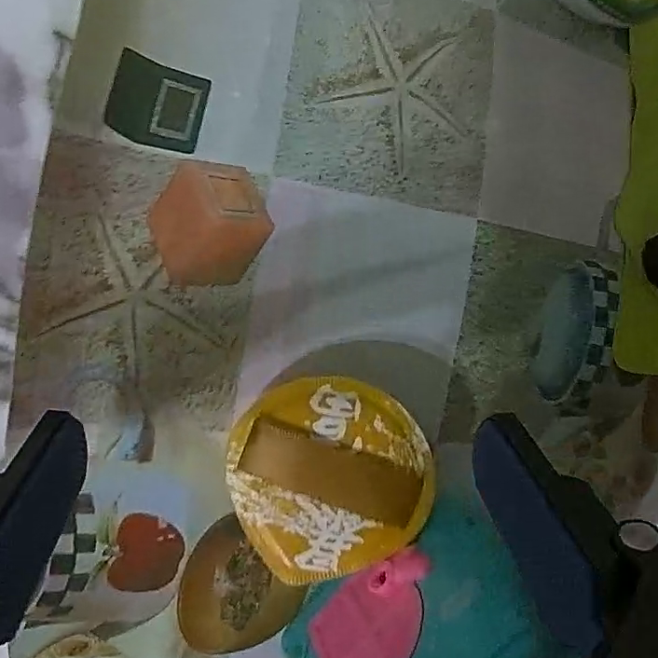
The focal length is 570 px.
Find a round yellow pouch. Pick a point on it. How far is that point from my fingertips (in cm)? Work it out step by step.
Where the fingertips would meet: at (274, 415), depth ≈ 13.1 cm
Round yellow pouch: at (326, 461), depth ≈ 13.0 cm
Forward = object depth − fingertip depth = 13.0 − 13.1 = -0.1 cm
Right of the fingertips ≈ 1.2 cm
Down from the fingertips ≈ 1.1 cm
Straight-line distance = √(forward² + right² + down²) = √((-0.1)² + 1.2² + 1.1²) = 1.6 cm
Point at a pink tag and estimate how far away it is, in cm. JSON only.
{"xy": [368, 629], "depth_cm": 11.7}
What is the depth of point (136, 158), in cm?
12.9
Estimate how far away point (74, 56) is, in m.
0.11
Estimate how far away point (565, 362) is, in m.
0.17
